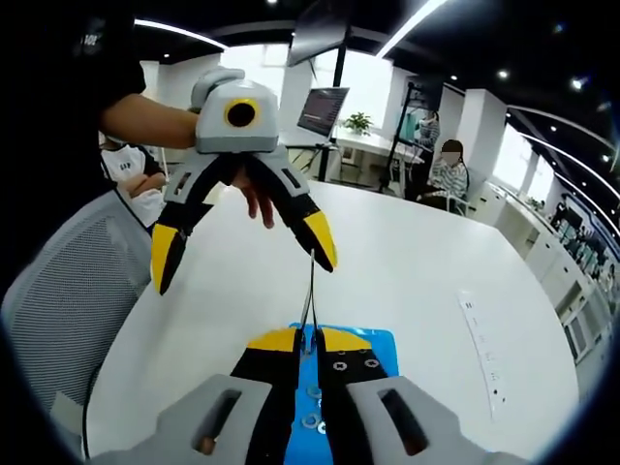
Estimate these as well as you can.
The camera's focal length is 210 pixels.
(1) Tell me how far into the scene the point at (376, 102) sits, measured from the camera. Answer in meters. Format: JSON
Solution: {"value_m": 3.226}
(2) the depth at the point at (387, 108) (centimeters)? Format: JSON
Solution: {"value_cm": 326.6}
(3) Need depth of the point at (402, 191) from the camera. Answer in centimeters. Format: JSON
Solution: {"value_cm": 208.9}
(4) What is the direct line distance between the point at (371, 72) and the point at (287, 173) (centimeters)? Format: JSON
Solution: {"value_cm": 428.2}
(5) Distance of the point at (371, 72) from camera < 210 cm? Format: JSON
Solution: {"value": false}
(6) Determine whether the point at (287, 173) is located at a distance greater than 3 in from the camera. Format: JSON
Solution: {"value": true}
